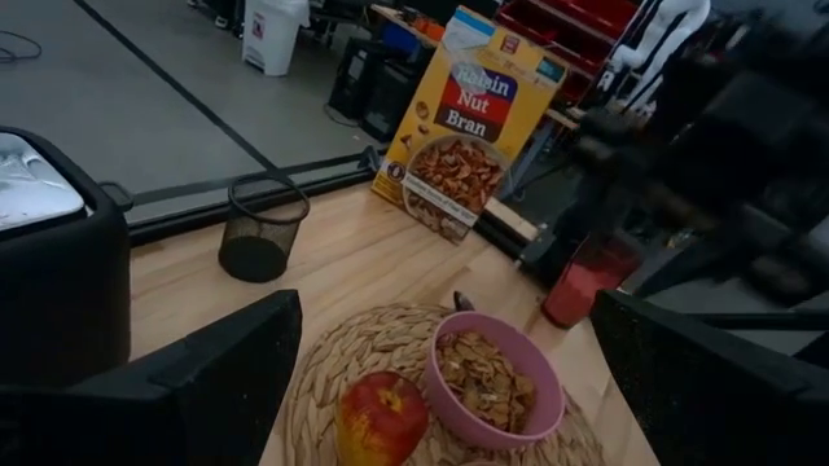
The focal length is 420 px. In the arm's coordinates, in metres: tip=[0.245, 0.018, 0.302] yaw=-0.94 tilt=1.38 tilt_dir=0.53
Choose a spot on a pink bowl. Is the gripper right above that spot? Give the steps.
Pink bowl: pixel (499, 386)
Going straight down, the gripper lands: below the image
Gap right in the image ≈ 0.199 m
Gap up in the image ≈ 0.204 m
Image right, in the arm's axes = (cos(yaw), sin(yaw)) = (cos(-0.94), sin(-0.94)) = (0.590, -0.808)
Image up, in the arm's axes = (-sin(yaw), cos(yaw)) = (0.808, 0.590)
Move = gap right × image right + gap up × image up = 0.199 × (0.590, -0.808) + 0.204 × (0.808, 0.590) = (0.282, -0.040) m
New position = tip + move = (0.245, 0.018) + (0.282, -0.040) = (0.527, -0.022) m
Length of the move = √(0.282² + (-0.040)²) = 0.285 m
Lined up (within 0.02 m)? 0.285 ≥ 0.02, so no
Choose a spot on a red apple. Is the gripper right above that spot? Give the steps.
Red apple: pixel (382, 417)
Going straight down, the gripper lands: below the image
Gap right in the image ≈ 0.066 m
Gap up in the image ≈ 0.118 m
Image right, in the arm's axes = (cos(yaw), sin(yaw)) = (cos(-0.94), sin(-0.94)) = (0.590, -0.808)
Image up, in the arm's axes = (-sin(yaw), cos(yaw)) = (0.808, 0.590)
Move = gap right × image right + gap up × image up = 0.066 × (0.590, -0.808) + 0.118 × (0.808, 0.590) = (0.134, 0.016) m
New position = tip + move = (0.245, 0.018) + (0.134, 0.016) = (0.379, 0.034) m
Length of the move = √(0.134² + 0.016²) = 0.135 m
Lined up (within 0.02 m)? 0.135 ≥ 0.02, so no
